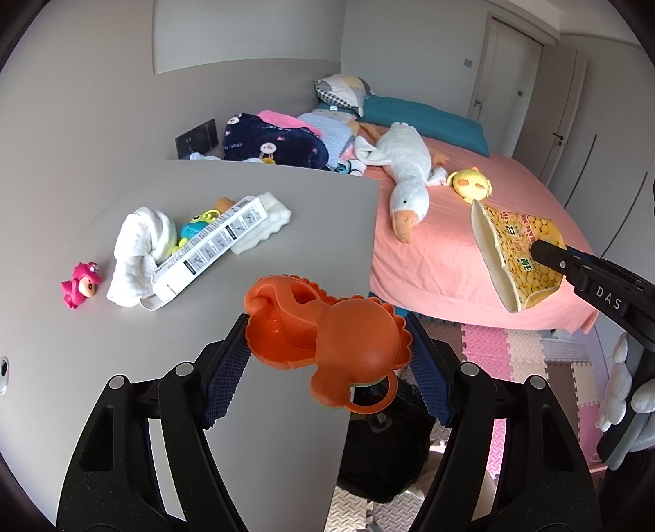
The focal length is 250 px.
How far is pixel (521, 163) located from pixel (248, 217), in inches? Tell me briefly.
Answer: Just about 138.1 inches.
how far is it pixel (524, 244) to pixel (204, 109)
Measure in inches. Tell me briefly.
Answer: ~30.0 inches
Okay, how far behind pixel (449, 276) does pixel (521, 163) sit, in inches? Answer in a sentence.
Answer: It's 57.4 inches farther away.
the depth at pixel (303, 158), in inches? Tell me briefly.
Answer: Looks like 23.6 inches.
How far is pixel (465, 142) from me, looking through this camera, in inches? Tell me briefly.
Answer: Around 63.0 inches.
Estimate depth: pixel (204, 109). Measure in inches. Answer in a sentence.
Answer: Pixel (204, 109) sits about 21.7 inches away.
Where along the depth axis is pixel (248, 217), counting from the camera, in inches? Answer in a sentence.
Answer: I'd estimate 10.0 inches.
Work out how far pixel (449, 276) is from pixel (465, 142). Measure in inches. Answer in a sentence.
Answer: It's about 53.0 inches.
